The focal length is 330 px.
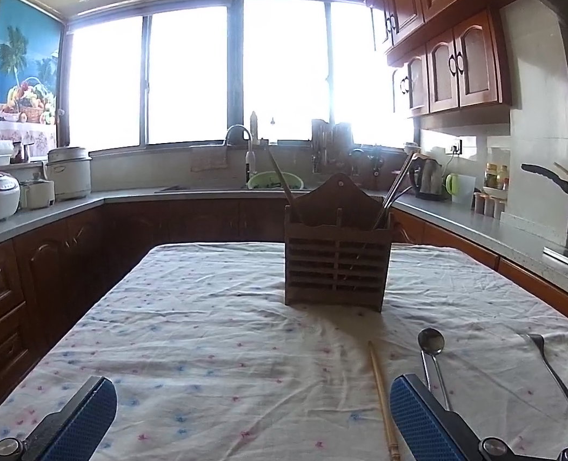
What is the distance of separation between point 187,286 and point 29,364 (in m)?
0.914

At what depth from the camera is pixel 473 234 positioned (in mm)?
867

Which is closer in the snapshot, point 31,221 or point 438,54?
point 31,221

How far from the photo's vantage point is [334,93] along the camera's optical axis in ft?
7.470

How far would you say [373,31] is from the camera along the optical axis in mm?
1985

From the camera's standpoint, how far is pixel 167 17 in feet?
6.851

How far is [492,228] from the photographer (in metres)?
0.969

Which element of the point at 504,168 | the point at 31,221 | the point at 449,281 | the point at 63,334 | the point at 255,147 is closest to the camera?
the point at 449,281

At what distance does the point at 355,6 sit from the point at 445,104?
52.55 inches

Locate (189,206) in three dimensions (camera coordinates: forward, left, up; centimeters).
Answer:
(161.5, 46.6, 12.7)

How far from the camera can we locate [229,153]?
2.115 m

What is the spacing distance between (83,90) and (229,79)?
1165mm

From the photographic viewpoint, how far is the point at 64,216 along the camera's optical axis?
3.932 feet

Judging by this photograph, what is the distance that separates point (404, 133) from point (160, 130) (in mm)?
1786

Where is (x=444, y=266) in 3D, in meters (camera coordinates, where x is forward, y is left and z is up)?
(0.689, -0.363, -0.069)

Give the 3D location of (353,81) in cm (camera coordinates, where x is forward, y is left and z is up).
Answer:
(227.3, -53.0, 111.8)

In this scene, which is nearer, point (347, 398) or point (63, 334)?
point (347, 398)

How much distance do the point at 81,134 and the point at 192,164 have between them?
3.390 ft

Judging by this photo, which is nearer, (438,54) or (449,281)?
(449,281)

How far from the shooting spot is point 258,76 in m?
2.236

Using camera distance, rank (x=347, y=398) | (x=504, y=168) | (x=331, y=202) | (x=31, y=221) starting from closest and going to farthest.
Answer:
(x=347, y=398), (x=331, y=202), (x=31, y=221), (x=504, y=168)

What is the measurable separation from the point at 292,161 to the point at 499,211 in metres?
1.303

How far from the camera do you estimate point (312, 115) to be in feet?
7.532
